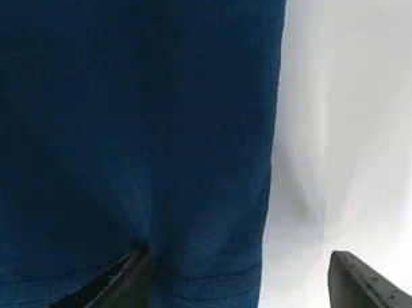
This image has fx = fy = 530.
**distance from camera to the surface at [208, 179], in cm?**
13.4 centimeters

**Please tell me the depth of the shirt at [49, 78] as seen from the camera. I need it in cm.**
12.8 centimeters

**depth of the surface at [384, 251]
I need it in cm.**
16.3 centimeters

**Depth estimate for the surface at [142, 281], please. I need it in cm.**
13.4 centimeters

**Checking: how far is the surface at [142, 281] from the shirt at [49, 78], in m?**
0.055 meters

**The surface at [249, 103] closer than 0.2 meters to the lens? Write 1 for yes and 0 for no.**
1

